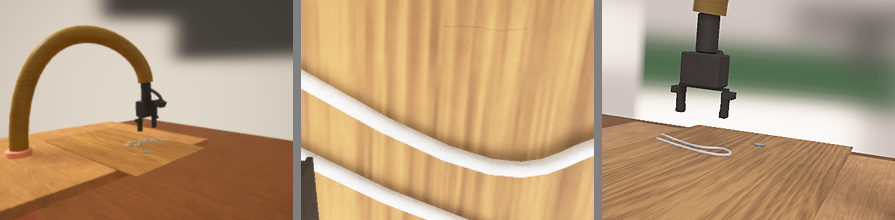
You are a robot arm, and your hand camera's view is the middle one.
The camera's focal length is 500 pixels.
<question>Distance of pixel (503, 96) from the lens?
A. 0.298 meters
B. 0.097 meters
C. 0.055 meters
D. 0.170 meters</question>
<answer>D</answer>
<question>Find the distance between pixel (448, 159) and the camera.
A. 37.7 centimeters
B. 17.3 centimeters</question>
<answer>B</answer>
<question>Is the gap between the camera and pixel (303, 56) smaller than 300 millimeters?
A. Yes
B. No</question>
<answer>A</answer>
